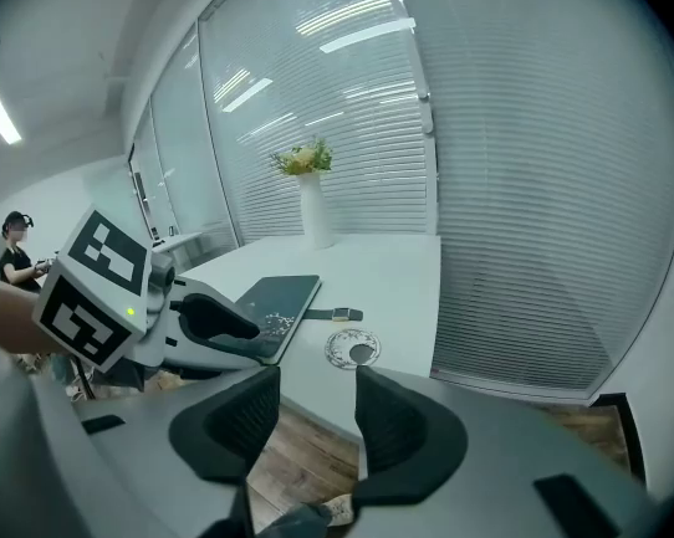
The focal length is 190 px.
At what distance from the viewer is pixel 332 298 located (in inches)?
12.43

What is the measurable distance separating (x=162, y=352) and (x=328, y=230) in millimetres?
526

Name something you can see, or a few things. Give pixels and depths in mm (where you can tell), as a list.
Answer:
- person [18, 257]
- notebook [276, 293]: 326 mm

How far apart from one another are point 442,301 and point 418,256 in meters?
0.341

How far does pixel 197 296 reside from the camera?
0.513ft

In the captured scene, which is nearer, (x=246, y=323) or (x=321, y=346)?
(x=246, y=323)

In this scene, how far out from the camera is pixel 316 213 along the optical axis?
1.788ft

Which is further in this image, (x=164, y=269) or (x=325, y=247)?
(x=325, y=247)

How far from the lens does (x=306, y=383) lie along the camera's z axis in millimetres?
175

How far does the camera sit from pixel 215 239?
120.3 centimetres

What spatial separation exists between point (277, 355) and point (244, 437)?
0.487 ft

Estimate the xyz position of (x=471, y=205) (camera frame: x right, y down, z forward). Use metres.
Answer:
(0.408, -0.190, 0.493)

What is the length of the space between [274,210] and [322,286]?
63.7 centimetres

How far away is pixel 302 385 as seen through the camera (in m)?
0.172

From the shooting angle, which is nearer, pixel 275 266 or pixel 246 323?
pixel 246 323

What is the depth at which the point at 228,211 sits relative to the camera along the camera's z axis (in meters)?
0.987

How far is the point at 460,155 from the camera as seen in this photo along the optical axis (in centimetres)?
44.9

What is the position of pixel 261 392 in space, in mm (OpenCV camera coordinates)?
(-35, 58, 74)
